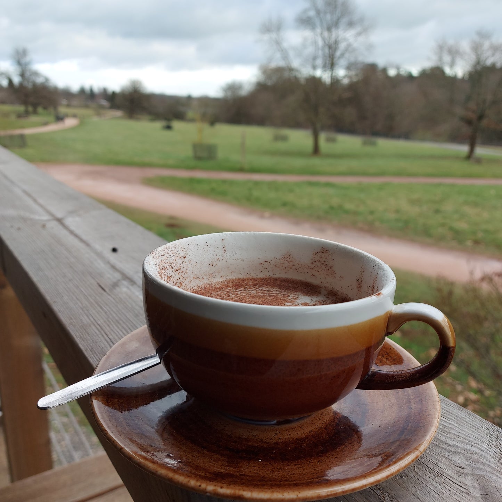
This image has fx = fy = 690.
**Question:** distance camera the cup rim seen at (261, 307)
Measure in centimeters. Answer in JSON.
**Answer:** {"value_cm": 25}

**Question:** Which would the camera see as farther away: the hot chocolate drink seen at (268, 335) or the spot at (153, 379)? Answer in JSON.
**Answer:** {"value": "spot at (153, 379)"}

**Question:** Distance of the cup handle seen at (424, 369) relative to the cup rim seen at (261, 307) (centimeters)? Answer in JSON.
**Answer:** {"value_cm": 8}

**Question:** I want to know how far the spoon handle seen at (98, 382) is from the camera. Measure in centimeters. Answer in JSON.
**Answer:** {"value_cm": 29}

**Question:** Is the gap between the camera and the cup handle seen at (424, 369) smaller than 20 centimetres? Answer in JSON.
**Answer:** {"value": false}

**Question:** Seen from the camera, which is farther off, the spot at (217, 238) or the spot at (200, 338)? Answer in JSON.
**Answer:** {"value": "spot at (217, 238)"}

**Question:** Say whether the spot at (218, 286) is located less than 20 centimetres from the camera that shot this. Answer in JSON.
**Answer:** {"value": false}

